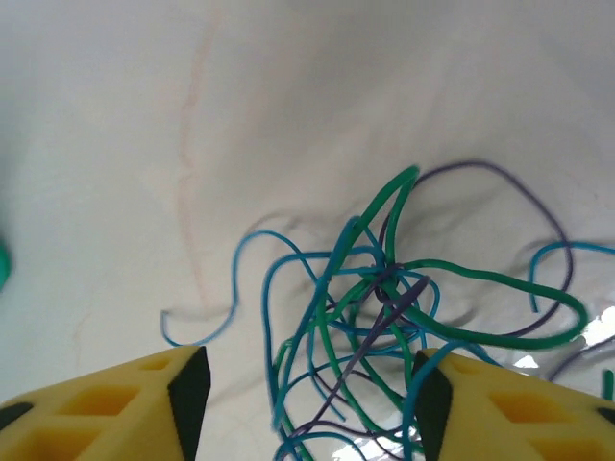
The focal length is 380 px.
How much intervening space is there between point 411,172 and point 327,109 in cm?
4.3

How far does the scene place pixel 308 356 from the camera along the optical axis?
17.0cm

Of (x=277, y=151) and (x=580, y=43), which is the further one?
(x=277, y=151)

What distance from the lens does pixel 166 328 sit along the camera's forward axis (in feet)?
0.665

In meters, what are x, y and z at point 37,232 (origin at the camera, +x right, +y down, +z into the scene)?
(-0.165, 0.001, 0.230)

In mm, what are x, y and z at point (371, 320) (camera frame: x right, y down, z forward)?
(28, 38, 159)

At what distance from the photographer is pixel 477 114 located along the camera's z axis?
0.134 meters

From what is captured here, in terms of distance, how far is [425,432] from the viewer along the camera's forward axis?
0.296 ft

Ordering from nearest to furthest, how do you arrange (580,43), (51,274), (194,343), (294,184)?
(580,43), (294,184), (194,343), (51,274)

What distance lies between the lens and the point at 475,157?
0.445ft

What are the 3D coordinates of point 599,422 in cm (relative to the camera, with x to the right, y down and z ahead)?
(4.7, 3.1, 6.0)

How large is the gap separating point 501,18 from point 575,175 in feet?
0.192

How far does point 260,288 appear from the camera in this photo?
0.177m

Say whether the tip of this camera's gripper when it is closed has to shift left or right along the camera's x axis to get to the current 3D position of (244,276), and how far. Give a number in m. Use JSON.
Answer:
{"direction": "left", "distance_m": 0.030}

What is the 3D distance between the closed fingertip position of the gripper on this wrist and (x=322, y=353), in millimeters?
80

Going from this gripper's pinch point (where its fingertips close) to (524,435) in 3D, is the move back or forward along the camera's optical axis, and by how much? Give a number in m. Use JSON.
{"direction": "back", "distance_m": 0.037}

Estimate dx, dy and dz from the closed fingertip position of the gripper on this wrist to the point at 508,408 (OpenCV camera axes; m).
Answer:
(0.038, 0.001, -0.022)

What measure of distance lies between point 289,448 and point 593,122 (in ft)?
0.598

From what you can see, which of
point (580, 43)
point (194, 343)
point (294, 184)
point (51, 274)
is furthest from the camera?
point (51, 274)

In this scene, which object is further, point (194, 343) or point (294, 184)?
point (194, 343)

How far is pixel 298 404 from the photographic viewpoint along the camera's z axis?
7.06 inches

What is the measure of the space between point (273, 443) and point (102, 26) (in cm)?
22.7

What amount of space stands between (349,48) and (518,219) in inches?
3.54

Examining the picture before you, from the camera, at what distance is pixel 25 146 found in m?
0.223

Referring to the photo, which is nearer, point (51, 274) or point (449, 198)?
point (449, 198)

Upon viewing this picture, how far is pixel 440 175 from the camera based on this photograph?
0.141 meters

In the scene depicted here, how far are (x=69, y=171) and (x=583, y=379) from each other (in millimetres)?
261
